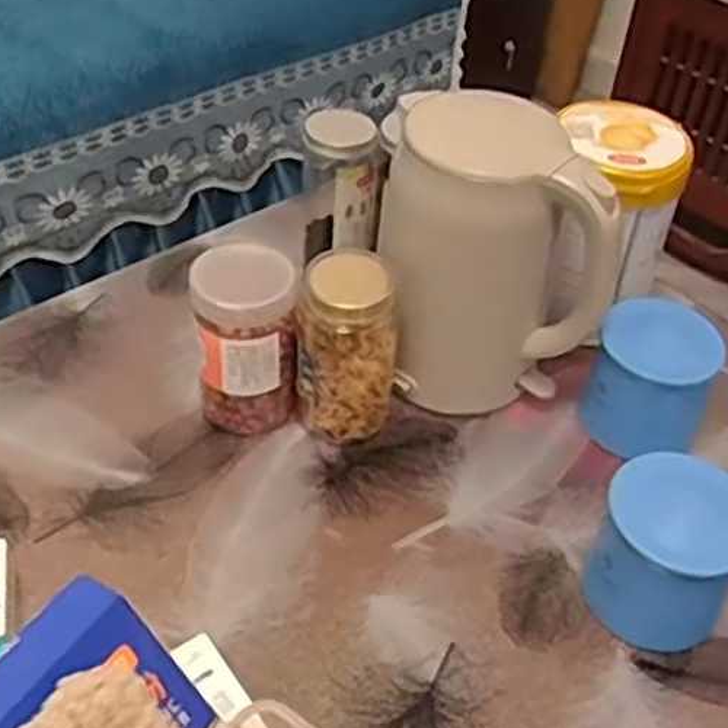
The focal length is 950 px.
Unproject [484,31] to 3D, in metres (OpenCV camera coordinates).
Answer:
(0.235, -0.648, 1.818)

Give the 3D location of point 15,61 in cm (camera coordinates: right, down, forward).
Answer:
(-48.5, -42.3, 134.1)

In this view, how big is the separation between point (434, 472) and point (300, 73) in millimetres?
970

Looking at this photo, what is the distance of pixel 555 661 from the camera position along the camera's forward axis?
26.38 inches

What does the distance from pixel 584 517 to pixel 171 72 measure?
37.73 inches

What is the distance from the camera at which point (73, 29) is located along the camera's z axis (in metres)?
1.404

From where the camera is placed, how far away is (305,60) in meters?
1.551

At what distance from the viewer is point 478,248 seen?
719mm

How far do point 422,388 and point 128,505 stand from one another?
0.844 feet

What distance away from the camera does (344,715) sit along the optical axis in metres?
0.635

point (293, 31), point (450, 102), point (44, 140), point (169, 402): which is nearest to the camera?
point (450, 102)

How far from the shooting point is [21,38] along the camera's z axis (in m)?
1.390

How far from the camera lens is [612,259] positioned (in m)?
0.703

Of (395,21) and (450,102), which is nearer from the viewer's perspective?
(450,102)

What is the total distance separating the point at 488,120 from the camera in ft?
2.392

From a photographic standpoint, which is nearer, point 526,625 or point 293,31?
point 526,625

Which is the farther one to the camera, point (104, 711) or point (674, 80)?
point (674, 80)

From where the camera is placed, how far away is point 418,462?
2.611 feet

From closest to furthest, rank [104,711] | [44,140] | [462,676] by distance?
[104,711] < [462,676] < [44,140]

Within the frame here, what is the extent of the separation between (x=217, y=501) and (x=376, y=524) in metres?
0.125

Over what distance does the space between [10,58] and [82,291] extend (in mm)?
599

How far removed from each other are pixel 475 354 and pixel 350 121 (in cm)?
23.1

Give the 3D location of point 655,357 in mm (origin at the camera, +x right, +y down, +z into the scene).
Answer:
(237, -6, 760)
